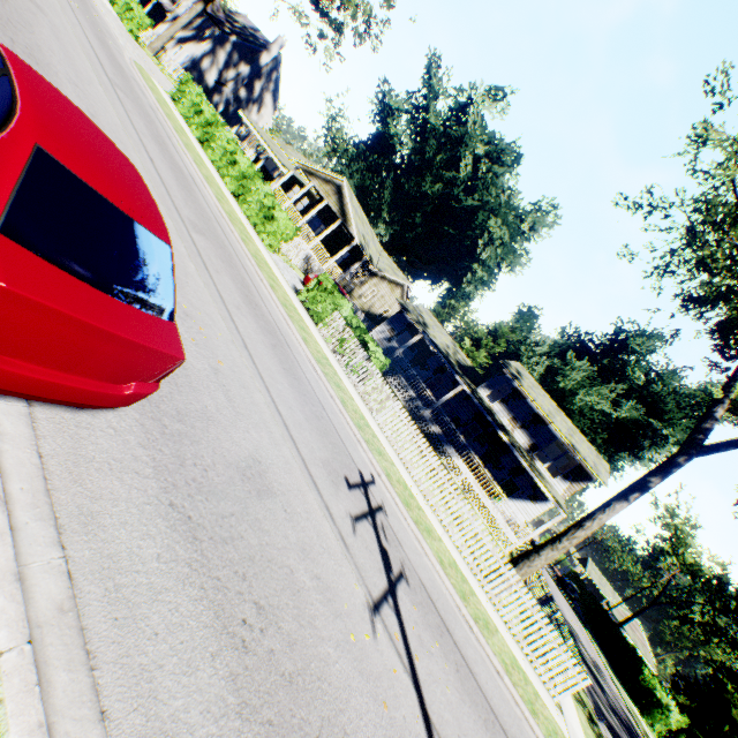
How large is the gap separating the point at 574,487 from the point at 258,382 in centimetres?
2740

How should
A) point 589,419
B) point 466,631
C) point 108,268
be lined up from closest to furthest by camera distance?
point 108,268 → point 466,631 → point 589,419

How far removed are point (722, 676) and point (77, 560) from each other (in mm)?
52060

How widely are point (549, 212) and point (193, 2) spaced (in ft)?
172

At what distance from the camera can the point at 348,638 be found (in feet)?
15.6

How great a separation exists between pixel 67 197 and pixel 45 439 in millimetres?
1930

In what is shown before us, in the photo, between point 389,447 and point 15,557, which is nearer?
point 15,557

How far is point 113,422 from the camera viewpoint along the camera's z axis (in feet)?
12.3

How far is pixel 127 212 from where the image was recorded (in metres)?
3.18

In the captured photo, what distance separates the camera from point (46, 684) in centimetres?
216

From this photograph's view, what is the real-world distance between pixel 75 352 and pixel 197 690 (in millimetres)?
2710

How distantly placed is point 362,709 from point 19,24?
15077 mm

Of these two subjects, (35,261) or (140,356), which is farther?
(140,356)

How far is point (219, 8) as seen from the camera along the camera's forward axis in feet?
142

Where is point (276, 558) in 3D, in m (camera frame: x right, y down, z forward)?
(-1.14, 2.33, 4.53)

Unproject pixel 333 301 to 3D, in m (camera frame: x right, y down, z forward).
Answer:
(-1.56, -3.00, 16.39)

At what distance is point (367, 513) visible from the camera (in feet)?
26.0

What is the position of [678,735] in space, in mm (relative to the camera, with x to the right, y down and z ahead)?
(25893, 30618, 30859)

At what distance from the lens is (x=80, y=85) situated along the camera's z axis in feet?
31.6

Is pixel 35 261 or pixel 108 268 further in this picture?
pixel 108 268

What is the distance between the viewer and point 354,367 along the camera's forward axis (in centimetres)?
1511

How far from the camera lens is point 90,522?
2939 mm

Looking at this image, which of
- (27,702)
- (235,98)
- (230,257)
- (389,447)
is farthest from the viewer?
(235,98)
